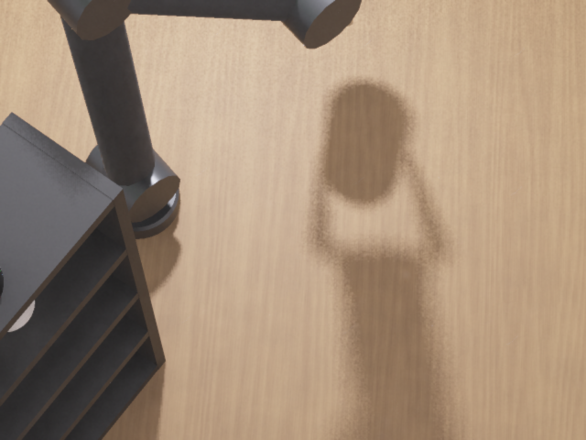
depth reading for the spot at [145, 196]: 7.7 ft
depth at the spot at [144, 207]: 7.8 ft
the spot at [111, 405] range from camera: 7.7 ft
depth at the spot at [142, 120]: 7.2 ft
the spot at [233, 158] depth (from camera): 8.2 ft
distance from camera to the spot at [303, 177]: 8.1 ft
